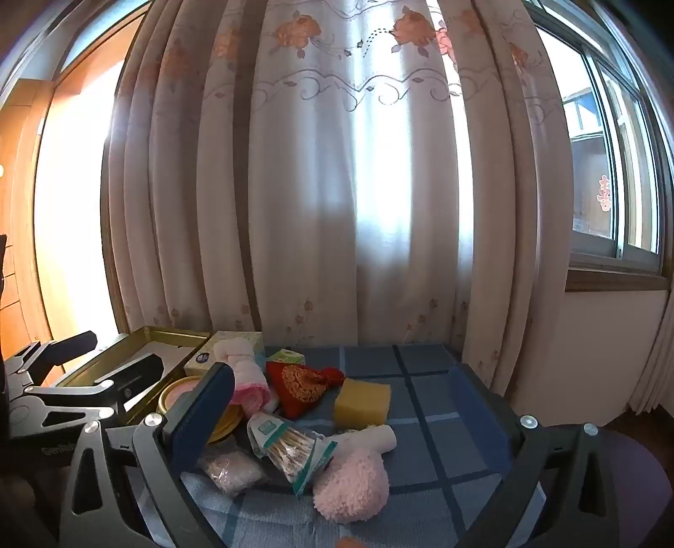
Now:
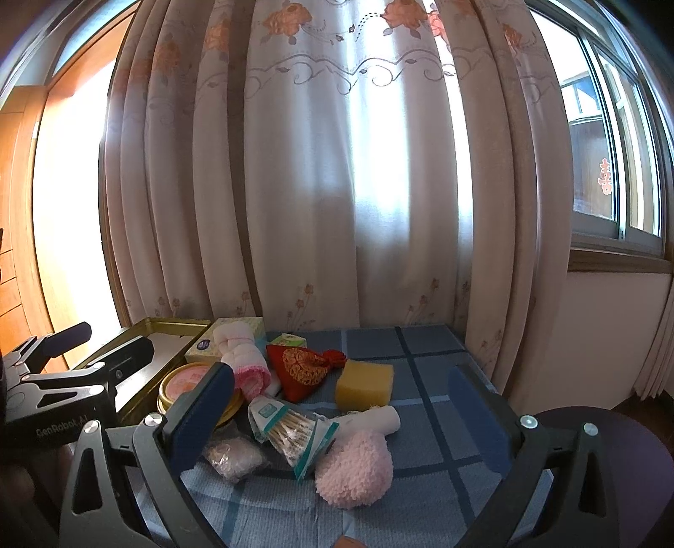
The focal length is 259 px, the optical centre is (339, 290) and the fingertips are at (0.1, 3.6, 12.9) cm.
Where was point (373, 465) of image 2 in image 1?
[370, 483]
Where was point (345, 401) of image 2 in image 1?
[342, 419]
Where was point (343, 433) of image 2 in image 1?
[341, 451]
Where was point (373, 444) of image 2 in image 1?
[370, 463]
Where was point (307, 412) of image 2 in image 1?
[306, 430]
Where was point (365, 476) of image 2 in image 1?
[362, 494]
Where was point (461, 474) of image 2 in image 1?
[454, 491]
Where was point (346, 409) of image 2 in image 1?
[343, 427]
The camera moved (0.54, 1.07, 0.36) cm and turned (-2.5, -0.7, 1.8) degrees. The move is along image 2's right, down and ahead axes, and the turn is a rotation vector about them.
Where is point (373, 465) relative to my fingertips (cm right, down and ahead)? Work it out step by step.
In image 1: (370, 483)
Lens distortion: too large to triangulate
Depth ≈ 16.7 cm
Right of the camera ≈ 2.6 cm
Down from the camera ≈ 13.6 cm
From the fingertips = (right, down, depth) − fingertips = (2.6, 13.6, 16.7) − (0.1, 3.6, 12.9) = (2.5, 10.0, 3.8) cm
Would the fingertips close on that exact spot? no
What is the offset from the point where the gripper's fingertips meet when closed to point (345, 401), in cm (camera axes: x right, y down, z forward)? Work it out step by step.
In image 1: (342, 419)
Lens distortion: small
Corrected for the turn = (342, 419) rotated by (2.5, 0.7, -1.8) degrees = (349, 405)
Shift in x = 349 − 345 = 4 px, too small to triangulate
Depth ≈ 28.3 cm
Right of the camera ≈ 0.6 cm
Down from the camera ≈ 12.9 cm
From the fingertips = (right, down, depth) − fingertips = (0.6, 12.9, 28.3) − (0.1, 3.6, 12.9) = (0.5, 9.3, 15.4) cm
Would the fingertips close on that exact spot? no
